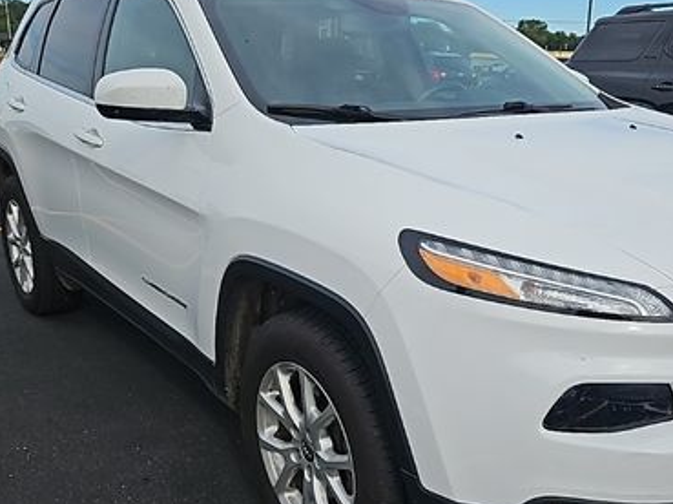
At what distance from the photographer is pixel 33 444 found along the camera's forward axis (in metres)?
3.32

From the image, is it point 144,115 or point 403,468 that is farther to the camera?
point 144,115

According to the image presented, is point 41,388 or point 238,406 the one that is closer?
point 238,406

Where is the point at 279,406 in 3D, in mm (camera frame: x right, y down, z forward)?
(-159, 441, 2464)

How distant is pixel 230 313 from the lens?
266cm

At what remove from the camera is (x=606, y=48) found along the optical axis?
25.3ft

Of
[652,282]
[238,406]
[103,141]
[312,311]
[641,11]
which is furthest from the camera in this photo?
[641,11]

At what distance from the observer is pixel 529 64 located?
11.4 ft

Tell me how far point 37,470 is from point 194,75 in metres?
1.49

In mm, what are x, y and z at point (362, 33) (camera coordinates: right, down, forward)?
(96, -783, 3137)

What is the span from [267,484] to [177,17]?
63.2 inches

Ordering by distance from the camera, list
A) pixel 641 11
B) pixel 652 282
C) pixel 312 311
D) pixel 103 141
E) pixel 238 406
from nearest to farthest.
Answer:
pixel 652 282
pixel 312 311
pixel 238 406
pixel 103 141
pixel 641 11

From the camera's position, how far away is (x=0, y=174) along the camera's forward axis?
499 centimetres

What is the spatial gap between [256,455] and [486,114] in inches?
53.0

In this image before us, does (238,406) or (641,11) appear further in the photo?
(641,11)

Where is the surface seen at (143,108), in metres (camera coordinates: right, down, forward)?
(-0.59, -0.44, 2.74)

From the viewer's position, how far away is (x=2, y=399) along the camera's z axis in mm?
3749

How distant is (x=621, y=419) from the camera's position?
1.74 meters

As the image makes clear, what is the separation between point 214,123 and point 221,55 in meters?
0.24

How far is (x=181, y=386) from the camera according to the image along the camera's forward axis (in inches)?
151

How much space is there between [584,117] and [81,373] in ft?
8.13

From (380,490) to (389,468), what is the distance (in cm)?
6

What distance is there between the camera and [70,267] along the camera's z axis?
4084mm
